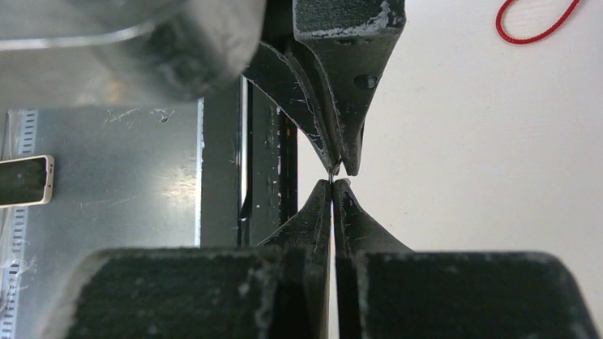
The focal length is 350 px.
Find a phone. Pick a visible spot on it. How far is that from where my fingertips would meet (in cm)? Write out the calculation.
Where the fingertips would meet: pixel (331, 186), depth ≈ 14.9 cm
Phone: pixel (19, 177), depth ≈ 57.8 cm
Ahead = object depth - fingertip depth = 57.8 - 14.9 = 42.9 cm
Right of the fingertips ≈ -52.7 cm
Down from the fingertips ≈ 3.6 cm
Total distance = √(ahead² + right² + down²) = √(42.9² + (-52.7)² + 3.6²) = 68.0 cm
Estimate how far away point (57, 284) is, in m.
0.535
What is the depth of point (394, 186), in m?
0.410
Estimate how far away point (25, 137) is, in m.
0.604
